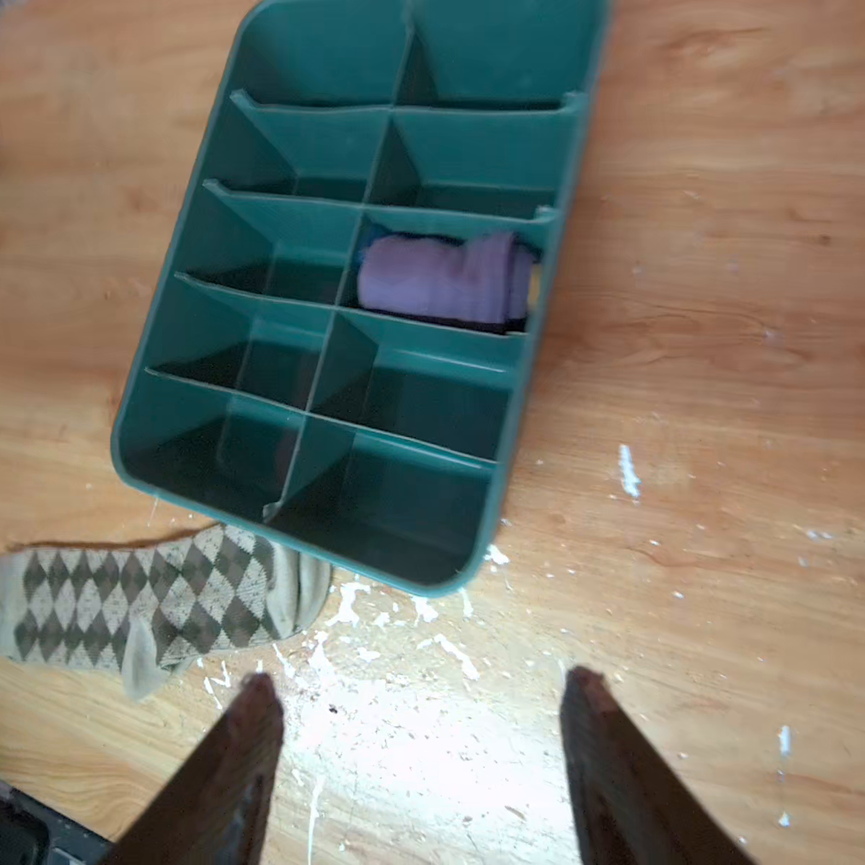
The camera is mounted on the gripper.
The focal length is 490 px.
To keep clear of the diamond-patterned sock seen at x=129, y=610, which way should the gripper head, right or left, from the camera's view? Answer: right
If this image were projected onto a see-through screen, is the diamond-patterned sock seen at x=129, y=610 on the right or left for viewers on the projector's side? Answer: left
